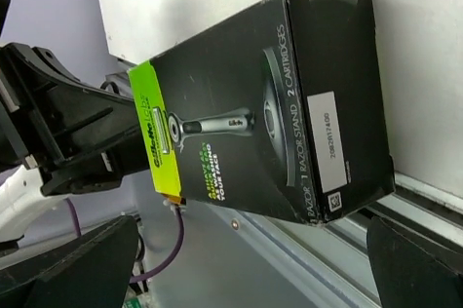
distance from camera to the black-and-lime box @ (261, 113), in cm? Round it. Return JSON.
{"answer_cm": 18}
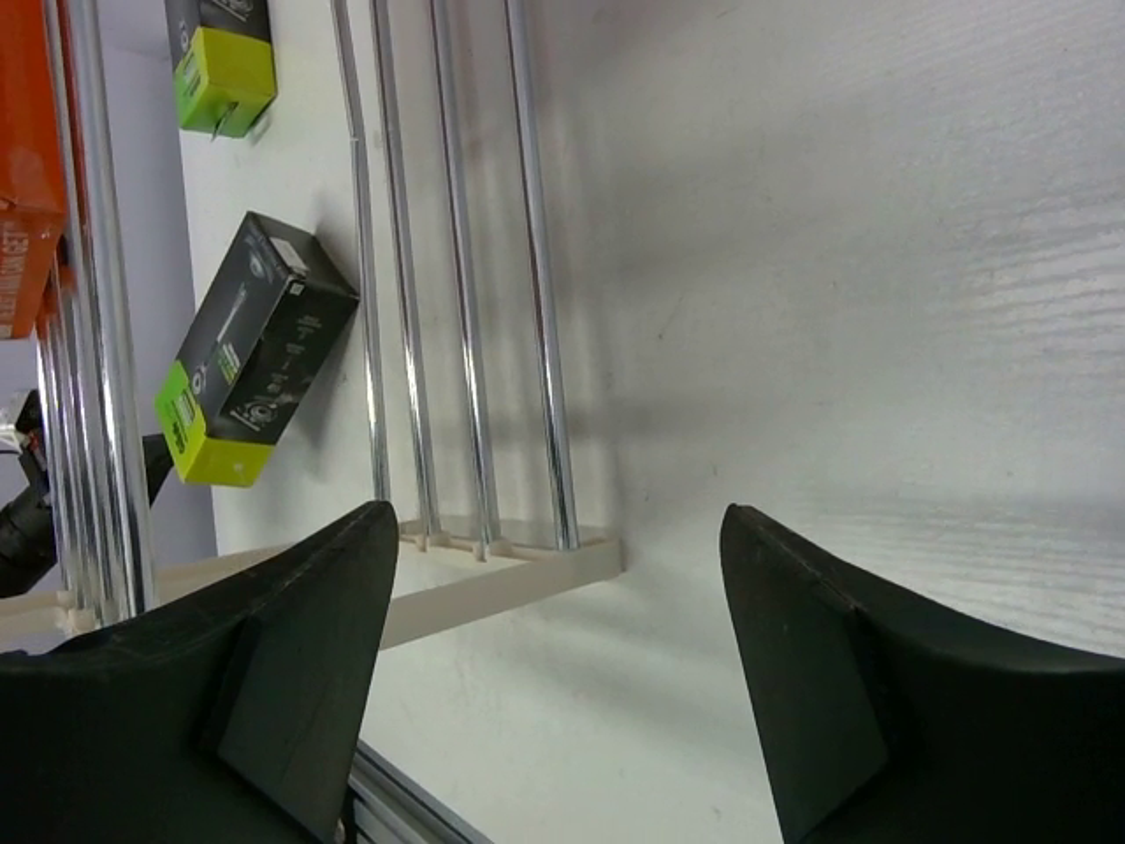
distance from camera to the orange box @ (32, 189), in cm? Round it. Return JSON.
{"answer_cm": 18}
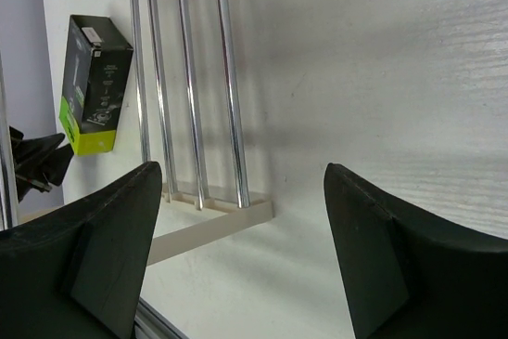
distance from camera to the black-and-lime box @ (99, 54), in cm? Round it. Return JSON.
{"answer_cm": 45}
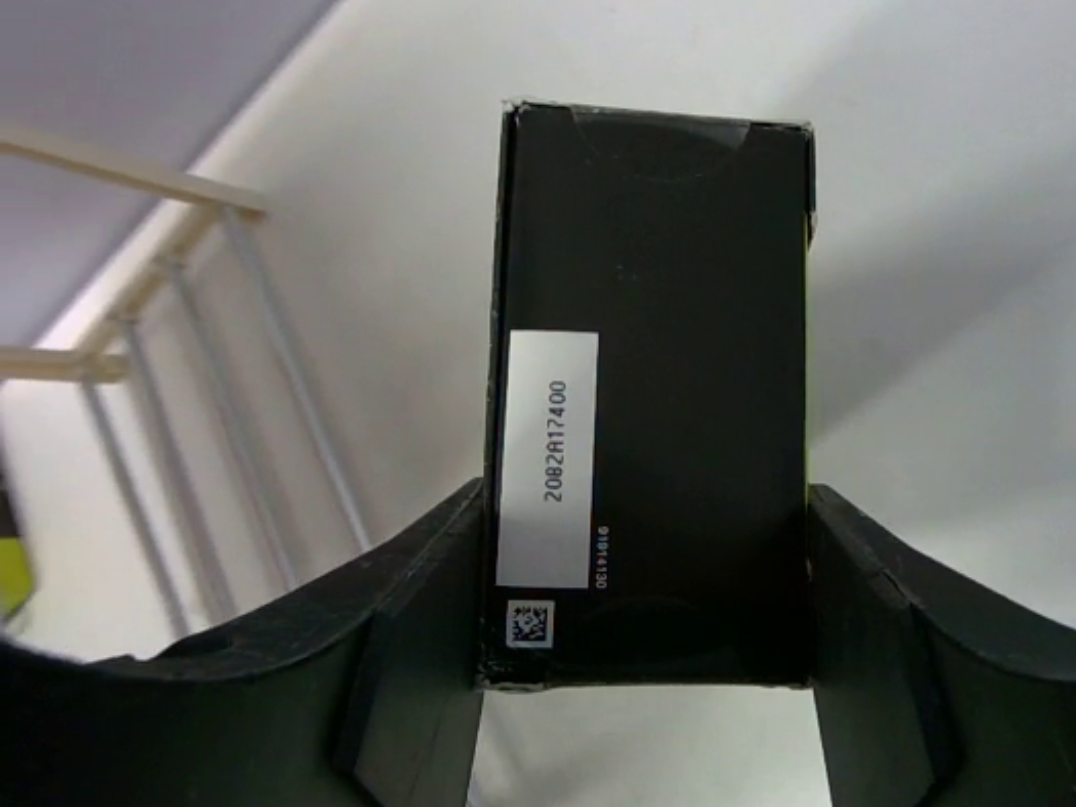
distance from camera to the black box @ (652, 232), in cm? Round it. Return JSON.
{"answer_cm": 13}
